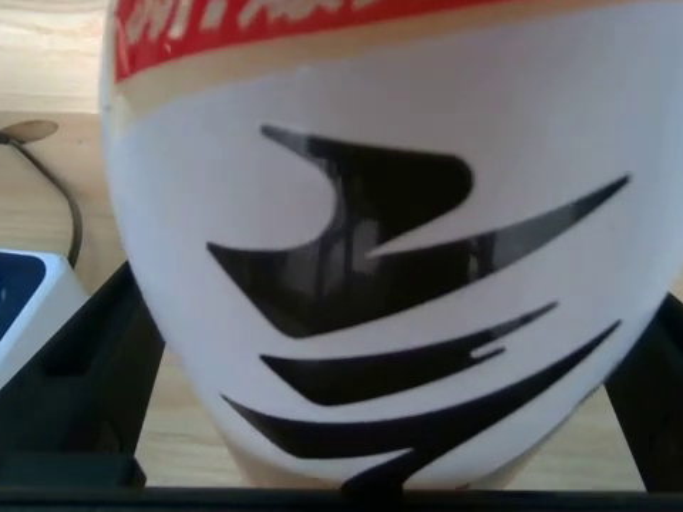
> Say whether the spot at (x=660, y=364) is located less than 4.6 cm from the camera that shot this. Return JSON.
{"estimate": false}
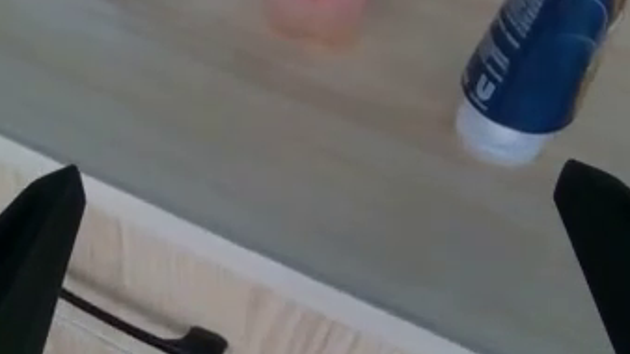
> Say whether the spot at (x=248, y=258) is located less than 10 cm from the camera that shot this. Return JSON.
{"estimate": false}
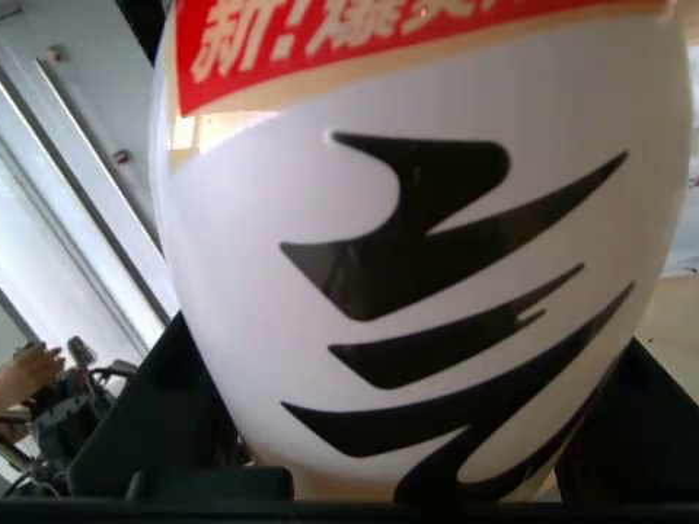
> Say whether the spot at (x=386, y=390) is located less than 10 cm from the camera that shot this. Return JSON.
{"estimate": true}
